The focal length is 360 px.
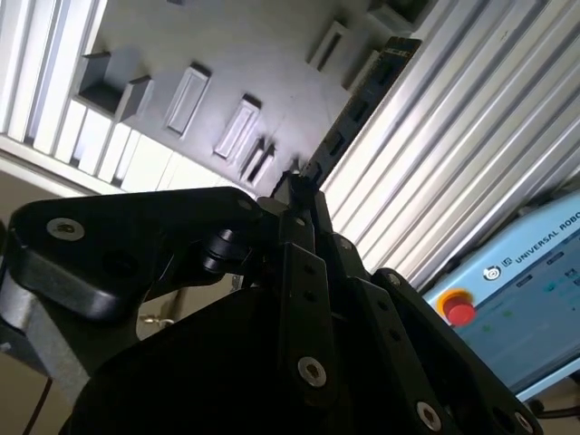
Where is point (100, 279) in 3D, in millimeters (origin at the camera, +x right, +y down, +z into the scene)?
(-35, 12, 66)

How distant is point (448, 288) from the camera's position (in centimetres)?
36.7

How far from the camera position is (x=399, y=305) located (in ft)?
0.34

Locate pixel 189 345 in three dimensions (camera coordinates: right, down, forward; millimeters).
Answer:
(-19, 24, 67)

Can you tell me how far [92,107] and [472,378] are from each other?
285mm

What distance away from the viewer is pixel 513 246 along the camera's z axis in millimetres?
344

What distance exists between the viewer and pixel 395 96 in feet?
1.01

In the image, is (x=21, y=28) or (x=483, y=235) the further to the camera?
(x=483, y=235)

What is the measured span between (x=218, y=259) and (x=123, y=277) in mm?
38

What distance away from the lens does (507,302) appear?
38.1 centimetres

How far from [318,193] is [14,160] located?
0.32 metres

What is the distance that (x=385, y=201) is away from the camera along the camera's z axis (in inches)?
13.93

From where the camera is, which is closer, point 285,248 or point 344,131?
point 285,248

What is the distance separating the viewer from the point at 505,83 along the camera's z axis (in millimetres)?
303

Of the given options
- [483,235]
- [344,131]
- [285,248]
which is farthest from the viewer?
[483,235]

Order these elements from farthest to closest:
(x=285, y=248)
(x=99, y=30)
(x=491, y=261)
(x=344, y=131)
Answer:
(x=491, y=261) > (x=99, y=30) > (x=344, y=131) > (x=285, y=248)

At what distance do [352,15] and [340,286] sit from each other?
24.3 centimetres

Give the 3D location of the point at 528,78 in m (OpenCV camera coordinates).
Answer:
(0.204, -0.118, 0.301)

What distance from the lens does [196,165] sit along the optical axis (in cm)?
33.1

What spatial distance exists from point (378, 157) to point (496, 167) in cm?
11.5

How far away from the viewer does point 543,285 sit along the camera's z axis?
372 millimetres

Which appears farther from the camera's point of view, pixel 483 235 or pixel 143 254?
pixel 483 235

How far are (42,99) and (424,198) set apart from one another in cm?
35.6
